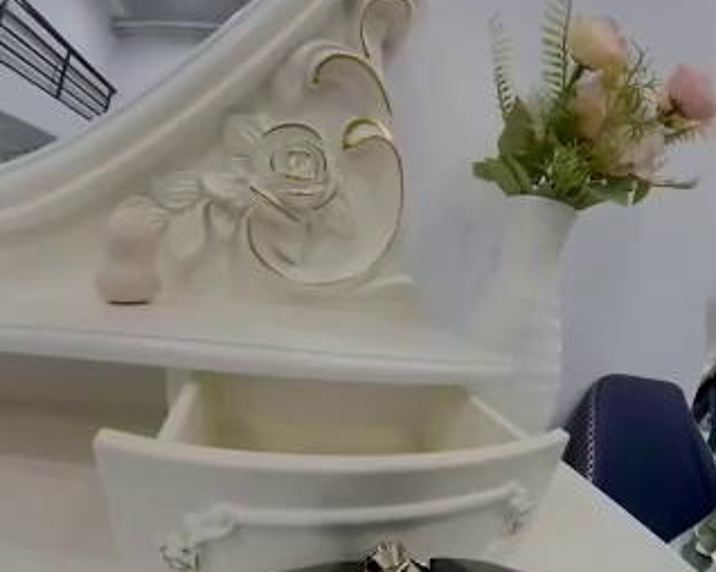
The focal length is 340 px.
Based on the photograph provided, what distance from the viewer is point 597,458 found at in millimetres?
312

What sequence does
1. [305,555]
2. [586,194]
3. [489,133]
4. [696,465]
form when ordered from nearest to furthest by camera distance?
[305,555], [586,194], [489,133], [696,465]

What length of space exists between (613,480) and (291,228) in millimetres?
461

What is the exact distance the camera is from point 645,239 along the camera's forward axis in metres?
0.39

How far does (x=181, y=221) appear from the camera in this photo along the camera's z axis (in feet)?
0.81

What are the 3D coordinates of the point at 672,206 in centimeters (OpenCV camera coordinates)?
(45.4, -15.2, 40.0)

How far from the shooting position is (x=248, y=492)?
0.283 ft

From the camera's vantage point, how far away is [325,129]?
0.27 m

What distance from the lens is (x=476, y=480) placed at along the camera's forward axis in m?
0.10

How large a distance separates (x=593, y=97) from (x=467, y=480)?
23.7cm

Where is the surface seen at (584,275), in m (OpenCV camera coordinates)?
(0.275, -0.026, 0.373)

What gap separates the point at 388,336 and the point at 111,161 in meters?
0.23

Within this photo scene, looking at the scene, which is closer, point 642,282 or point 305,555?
point 305,555

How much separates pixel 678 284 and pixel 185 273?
665mm

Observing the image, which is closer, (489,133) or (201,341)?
(201,341)

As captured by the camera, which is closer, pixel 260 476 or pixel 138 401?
pixel 260 476

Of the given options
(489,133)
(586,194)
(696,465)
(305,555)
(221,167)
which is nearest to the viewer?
(305,555)

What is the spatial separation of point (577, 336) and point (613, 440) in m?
0.15

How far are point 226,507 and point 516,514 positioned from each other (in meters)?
0.11

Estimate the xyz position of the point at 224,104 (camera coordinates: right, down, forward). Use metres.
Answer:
(-0.095, -0.132, 0.239)

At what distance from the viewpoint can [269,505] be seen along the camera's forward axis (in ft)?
0.28

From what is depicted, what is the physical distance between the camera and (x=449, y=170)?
1.013 feet

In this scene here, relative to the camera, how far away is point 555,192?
0.22m
